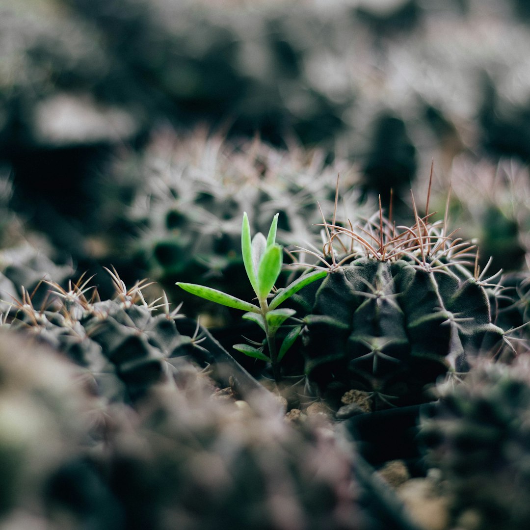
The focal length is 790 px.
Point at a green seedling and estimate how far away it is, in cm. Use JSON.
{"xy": [265, 293], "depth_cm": 21.8}
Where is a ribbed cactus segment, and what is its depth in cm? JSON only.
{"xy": [393, 311], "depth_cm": 21.8}
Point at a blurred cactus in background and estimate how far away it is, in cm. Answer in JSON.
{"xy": [219, 203], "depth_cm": 26.7}
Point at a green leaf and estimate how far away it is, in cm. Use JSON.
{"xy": [218, 296], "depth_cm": 22.1}
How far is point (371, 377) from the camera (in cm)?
22.0
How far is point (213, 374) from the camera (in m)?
0.231
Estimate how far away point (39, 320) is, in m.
0.217
